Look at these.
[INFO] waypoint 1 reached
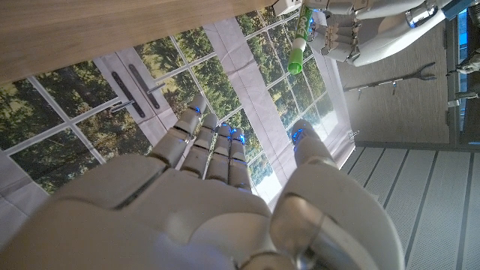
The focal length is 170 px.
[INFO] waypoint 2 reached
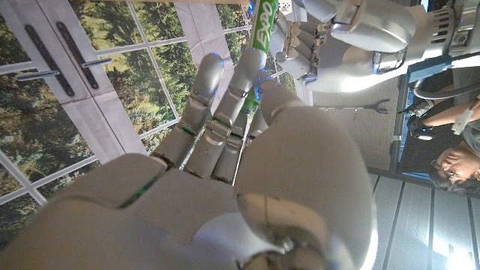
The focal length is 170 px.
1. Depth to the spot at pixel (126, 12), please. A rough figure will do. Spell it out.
Forty-one centimetres
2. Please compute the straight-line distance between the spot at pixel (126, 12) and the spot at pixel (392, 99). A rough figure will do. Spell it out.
One hundred eighty-nine centimetres
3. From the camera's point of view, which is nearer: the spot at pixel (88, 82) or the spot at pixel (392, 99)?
The spot at pixel (88, 82)
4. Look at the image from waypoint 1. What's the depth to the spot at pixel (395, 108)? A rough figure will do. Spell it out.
One hundred sixty-two centimetres
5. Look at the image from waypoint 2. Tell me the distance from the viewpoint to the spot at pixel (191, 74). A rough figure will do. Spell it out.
Fifty-three centimetres
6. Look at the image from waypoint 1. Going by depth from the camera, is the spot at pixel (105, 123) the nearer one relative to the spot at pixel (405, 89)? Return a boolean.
True
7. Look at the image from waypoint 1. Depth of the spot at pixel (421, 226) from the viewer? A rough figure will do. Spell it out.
One hundred nineteen centimetres
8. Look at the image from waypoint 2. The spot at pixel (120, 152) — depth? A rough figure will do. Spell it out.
Forty-three centimetres
